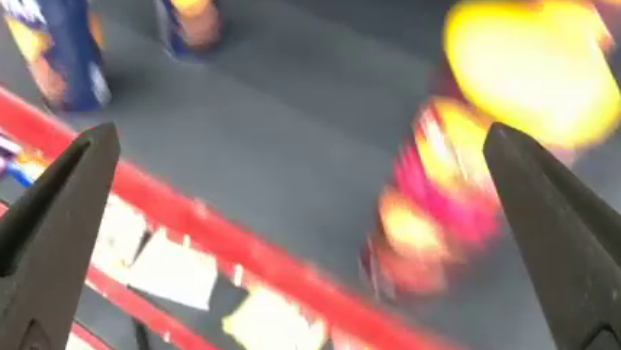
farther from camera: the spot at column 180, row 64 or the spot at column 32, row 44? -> the spot at column 180, row 64
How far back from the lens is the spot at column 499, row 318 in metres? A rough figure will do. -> about 0.36 meters
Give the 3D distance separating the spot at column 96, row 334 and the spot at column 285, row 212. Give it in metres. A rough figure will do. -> about 0.91 meters
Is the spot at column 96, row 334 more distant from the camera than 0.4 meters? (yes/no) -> yes
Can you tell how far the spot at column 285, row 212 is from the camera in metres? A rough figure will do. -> about 0.39 meters
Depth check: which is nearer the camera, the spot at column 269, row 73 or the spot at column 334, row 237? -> the spot at column 334, row 237
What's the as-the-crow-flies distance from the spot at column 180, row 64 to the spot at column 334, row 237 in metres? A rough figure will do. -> about 0.25 meters
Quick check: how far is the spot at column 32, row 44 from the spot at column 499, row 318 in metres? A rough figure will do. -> about 0.41 meters
